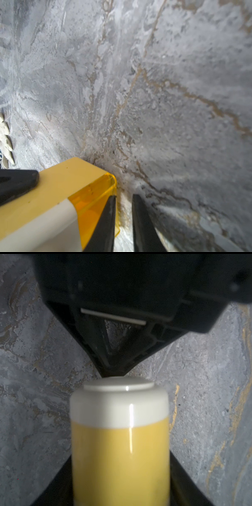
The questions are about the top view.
- Say the move that gets the fingers lined up with the sharpener near 61,183. Use inches.
- Left: 1.8 inches and up: 0.3 inches
- Compute the distance along the gripper's forward axis from the finger tips to the sharpener near 61,183. Use inches.
- ~0.4 inches
